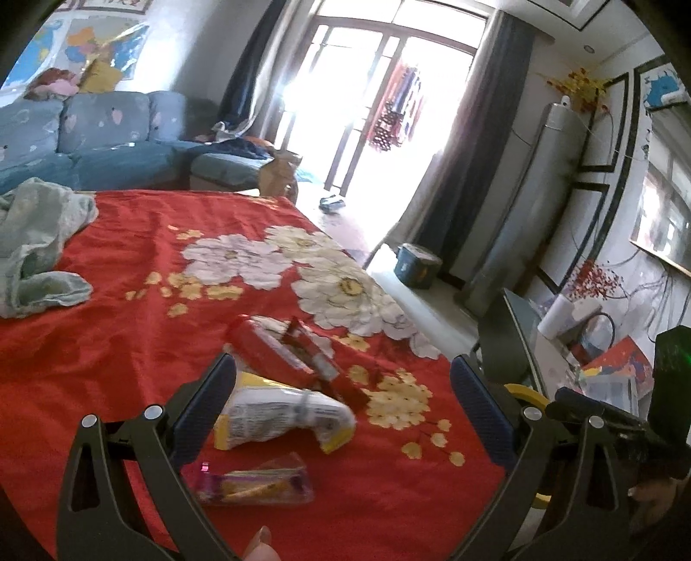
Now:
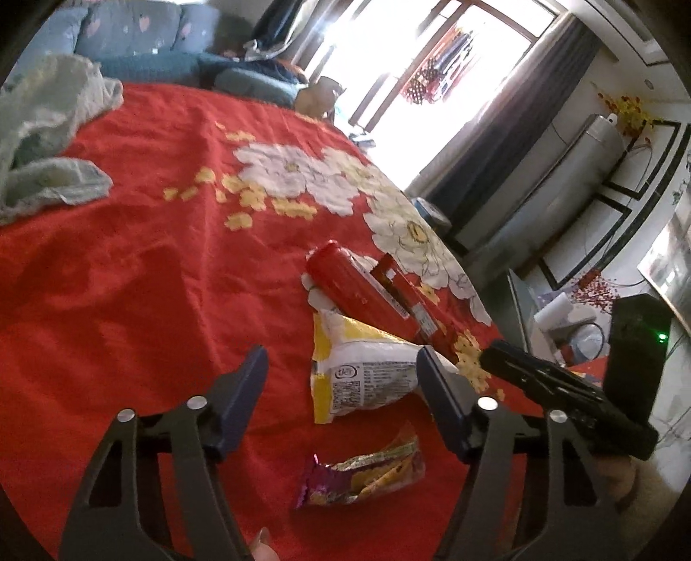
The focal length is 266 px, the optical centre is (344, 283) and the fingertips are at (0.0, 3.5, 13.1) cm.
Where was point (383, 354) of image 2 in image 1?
[261, 396]
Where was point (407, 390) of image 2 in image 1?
[286, 425]
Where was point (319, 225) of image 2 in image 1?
[242, 302]
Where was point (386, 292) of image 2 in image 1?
[285, 349]
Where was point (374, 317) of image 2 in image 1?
[268, 370]
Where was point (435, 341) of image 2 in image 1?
[336, 385]
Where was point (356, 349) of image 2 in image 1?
[244, 395]
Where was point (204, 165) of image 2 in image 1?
[152, 270]
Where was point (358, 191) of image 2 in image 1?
[292, 262]
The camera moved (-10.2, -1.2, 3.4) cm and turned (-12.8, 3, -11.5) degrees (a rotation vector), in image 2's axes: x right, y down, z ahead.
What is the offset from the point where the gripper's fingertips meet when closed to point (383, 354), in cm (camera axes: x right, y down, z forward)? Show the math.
In image 1: (261, 396)
Lens distortion: too large to triangulate
Depth by eye ≈ 14.7 cm
Right of the camera = (x − centre x) × depth ÷ focal length = (383 − 344) × 14.7 ÷ 266 = 2.2 cm
Down from the camera = (y − centre y) × depth ÷ focal length = (354 − 283) × 14.7 ÷ 266 = 3.9 cm
From the fingertips = (right, down, depth) − fingertips = (2.2, 3.9, 14.7) − (0.0, 3.5, 13.1) = (2.2, 0.4, 1.6) cm
Between the fingers? maybe
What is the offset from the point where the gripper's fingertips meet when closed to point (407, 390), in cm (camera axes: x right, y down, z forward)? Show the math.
In image 1: (286, 425)
Lens distortion: too large to triangulate
Depth by eye ≈ 14.5 cm
Right of the camera ≈ 3.7 cm
Down from the camera ≈ 6.4 cm
From the fingertips = (right, down, depth) − fingertips = (3.7, 6.4, 14.5) − (0.0, 3.5, 13.1) = (3.7, 2.9, 1.4) cm
Between the fingers? no
